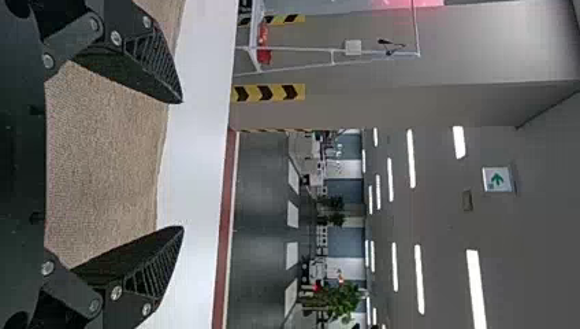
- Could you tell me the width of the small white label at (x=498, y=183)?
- My estimate is 9.5 inches.
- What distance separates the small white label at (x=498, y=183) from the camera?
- Somewhere near 107.6 inches.
